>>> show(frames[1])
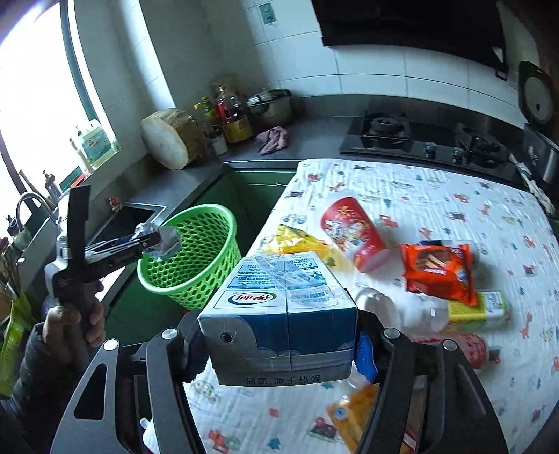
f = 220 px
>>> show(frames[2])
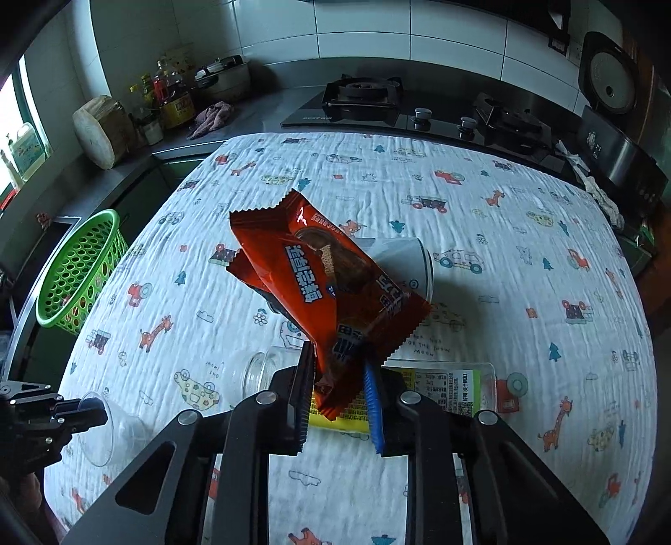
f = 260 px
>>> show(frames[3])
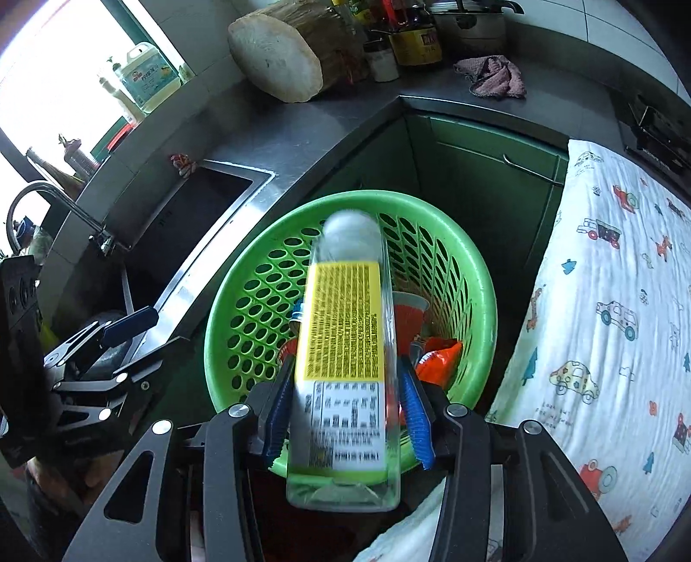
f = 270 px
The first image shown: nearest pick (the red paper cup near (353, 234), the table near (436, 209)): The red paper cup.
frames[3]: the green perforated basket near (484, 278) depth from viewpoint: 17.7 cm.
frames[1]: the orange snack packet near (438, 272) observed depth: 19.0 cm.
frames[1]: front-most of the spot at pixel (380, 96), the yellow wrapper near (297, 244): The yellow wrapper near (297, 244).
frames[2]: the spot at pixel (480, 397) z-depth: 11.4 cm.
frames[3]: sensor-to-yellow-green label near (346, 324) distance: 11.4 cm.
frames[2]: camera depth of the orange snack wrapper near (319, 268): 11.1 cm.
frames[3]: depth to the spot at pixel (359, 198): 26.0 cm.
